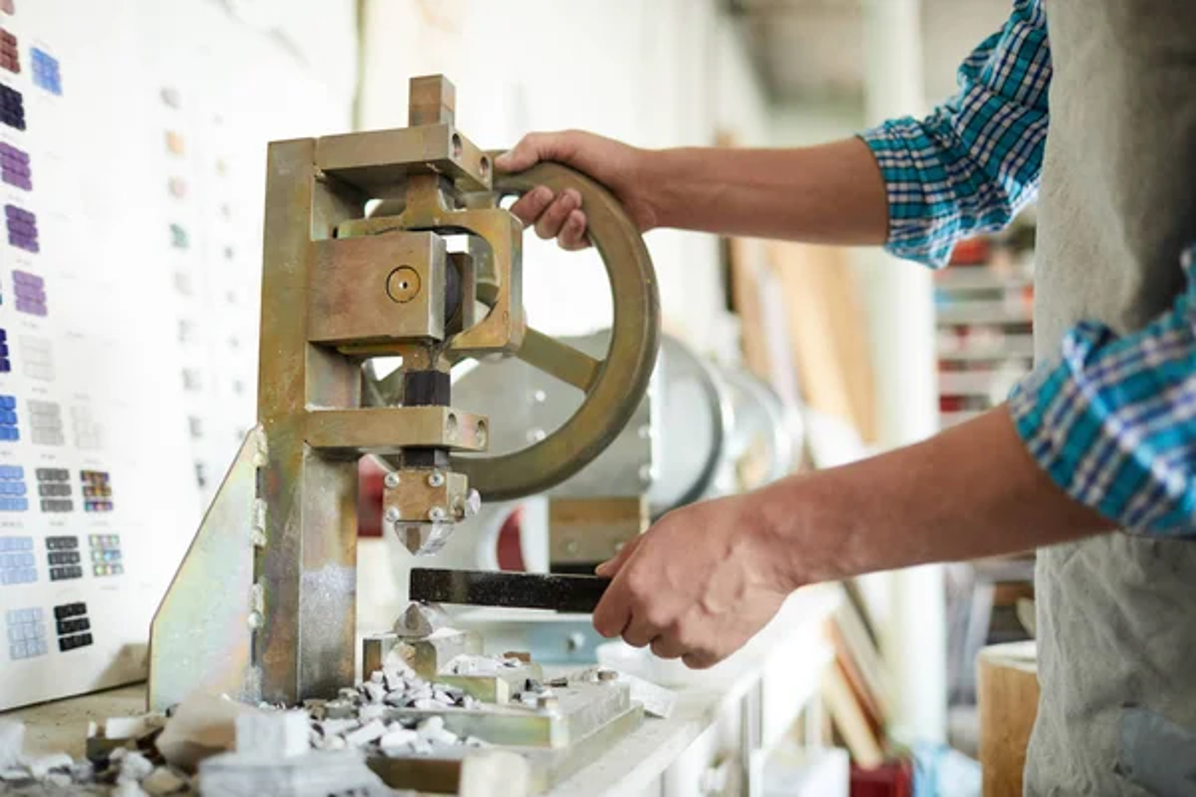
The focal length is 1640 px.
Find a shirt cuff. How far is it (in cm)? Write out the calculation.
Pixel: (909, 194)
Edges: (892, 120), (935, 267)
Size in pixels = √((935 − 892)² + (267 − 120)²) = 153 px
Actual size ≈ 12.6 cm
Distance from the camera = focal length × actual size / size in pixels = 1640 × 12.6 / 153 = 135.1 cm
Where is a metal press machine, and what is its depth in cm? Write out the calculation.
Pixel: (407, 417)
Edges: (246, 698), (491, 166)
Size in pixels = √((491 − 246)² + (698 − 166)²) = 586 px
Actual size ≈ 36.6 cm
Distance from the camera = focal length × actual size / size in pixels = 1640 × 36.6 / 586 = 102.4 cm
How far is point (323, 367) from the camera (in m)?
1.04
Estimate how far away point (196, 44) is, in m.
1.34
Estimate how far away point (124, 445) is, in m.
1.20
